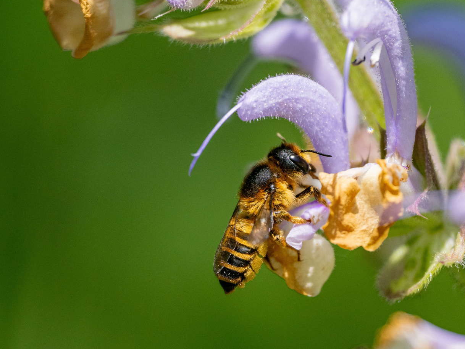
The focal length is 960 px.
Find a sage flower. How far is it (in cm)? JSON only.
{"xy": [339, 195], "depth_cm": 7.5}
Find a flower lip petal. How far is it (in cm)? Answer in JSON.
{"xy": [398, 68], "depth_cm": 7.9}
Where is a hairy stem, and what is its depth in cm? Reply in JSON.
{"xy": [337, 49], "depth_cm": 8.5}
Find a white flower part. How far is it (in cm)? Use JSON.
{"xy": [305, 265], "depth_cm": 8.1}
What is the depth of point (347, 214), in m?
0.075
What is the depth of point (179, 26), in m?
0.083
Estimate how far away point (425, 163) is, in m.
0.081
